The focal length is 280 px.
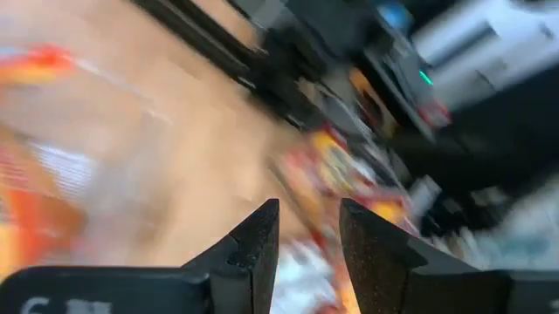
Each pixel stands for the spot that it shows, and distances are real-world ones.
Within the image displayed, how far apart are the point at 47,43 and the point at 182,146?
0.540ft

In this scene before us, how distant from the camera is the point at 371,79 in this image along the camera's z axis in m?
0.87

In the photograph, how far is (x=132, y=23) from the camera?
363 millimetres

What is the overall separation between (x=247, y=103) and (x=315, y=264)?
0.861 ft

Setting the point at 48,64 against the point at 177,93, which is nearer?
the point at 48,64

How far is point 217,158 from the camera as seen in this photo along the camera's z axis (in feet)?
1.20

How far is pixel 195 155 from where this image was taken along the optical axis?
344mm

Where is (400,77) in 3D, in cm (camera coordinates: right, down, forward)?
(36.0, -25.2, 85.4)

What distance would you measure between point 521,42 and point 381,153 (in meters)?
2.99

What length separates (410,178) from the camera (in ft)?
2.02

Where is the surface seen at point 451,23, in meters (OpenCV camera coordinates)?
(1.634, -1.318, 2.704)

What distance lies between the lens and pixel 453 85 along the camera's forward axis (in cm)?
289.2

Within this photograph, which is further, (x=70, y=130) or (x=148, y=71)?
(x=148, y=71)

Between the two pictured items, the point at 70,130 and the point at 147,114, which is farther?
the point at 147,114

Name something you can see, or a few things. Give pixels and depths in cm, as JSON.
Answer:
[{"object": "table", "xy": [175, 157], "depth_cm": 32.4}, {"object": "noodle packets", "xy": [350, 178], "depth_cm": 42.1}]

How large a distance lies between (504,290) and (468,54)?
335.4 centimetres

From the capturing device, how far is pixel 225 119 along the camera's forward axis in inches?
15.93

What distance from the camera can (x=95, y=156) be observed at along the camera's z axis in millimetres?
265
